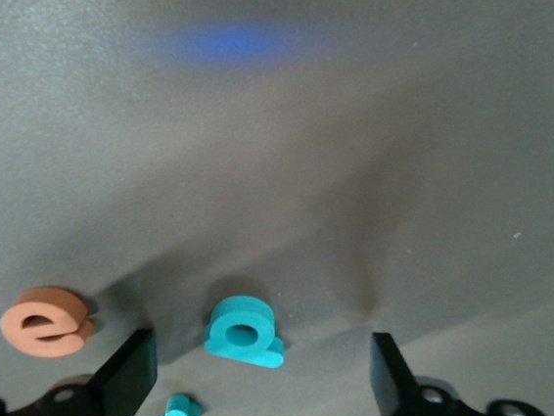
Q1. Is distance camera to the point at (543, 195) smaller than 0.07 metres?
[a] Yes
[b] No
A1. [b]

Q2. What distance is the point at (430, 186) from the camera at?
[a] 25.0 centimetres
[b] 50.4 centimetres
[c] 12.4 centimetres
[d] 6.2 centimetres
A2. [c]

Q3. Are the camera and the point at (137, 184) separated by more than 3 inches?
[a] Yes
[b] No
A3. [a]

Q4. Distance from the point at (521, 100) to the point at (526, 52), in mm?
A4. 14 millimetres

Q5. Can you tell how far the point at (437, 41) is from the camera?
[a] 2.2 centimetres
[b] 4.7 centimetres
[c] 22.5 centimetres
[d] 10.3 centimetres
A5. [d]

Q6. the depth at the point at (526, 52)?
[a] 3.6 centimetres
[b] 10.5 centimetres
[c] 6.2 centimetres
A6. [b]

